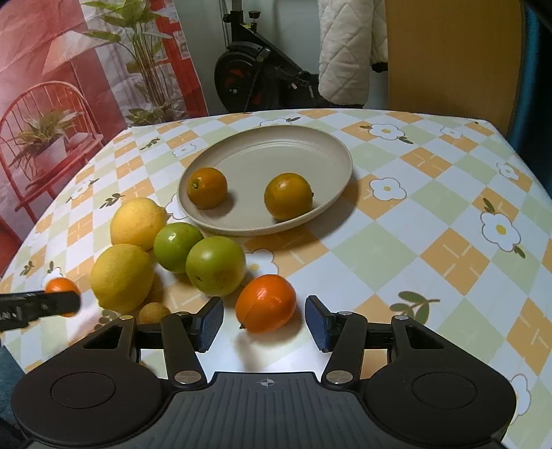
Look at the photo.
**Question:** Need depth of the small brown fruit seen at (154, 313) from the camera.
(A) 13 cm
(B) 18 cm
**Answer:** B

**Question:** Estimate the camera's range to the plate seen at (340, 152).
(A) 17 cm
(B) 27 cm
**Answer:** B

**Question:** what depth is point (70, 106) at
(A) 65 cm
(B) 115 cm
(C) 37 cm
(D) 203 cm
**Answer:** A

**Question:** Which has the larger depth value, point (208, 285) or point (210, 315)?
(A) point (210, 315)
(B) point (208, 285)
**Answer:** B

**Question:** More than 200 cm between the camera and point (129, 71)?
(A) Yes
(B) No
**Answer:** B

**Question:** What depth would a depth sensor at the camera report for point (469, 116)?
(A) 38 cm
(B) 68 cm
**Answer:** A

